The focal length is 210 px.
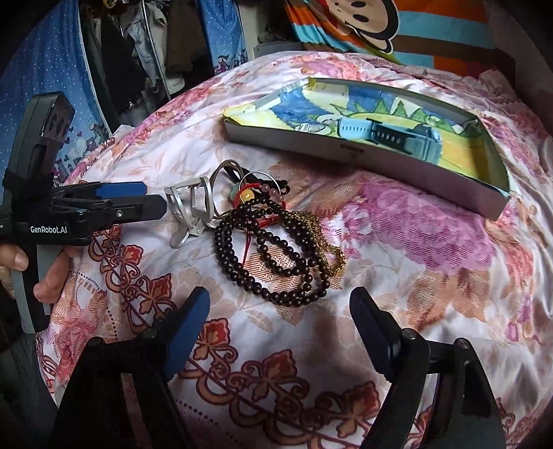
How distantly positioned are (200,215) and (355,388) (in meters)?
0.165

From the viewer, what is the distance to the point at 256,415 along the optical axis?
0.072m

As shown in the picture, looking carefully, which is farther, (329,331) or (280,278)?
(280,278)

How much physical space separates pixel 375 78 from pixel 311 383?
83.8 cm

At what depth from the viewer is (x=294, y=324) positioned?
11.9 centimetres

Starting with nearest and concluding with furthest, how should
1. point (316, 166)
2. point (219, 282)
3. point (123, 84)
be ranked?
point (219, 282) < point (316, 166) < point (123, 84)

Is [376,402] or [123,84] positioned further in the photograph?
[123,84]

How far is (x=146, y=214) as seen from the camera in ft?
0.435

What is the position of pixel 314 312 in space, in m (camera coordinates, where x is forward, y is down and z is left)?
(0.124, 0.055, -0.024)

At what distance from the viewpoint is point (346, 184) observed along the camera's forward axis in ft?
0.601

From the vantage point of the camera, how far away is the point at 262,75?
39.5cm

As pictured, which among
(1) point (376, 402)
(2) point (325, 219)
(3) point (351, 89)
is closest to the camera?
(1) point (376, 402)

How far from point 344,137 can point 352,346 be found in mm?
163

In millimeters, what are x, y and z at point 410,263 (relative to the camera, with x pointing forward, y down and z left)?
(123, 26, -91)

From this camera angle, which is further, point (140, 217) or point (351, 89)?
point (351, 89)

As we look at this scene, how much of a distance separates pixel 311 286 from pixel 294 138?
0.153 metres

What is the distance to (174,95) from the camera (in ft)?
3.073

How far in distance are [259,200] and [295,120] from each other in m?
0.189

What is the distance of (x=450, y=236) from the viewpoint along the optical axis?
11.4 cm

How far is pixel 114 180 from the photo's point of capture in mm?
228

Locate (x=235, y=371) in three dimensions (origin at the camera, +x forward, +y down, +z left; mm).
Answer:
(99, 84, 24)

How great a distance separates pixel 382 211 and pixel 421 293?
0.220ft

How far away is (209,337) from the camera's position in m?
0.116
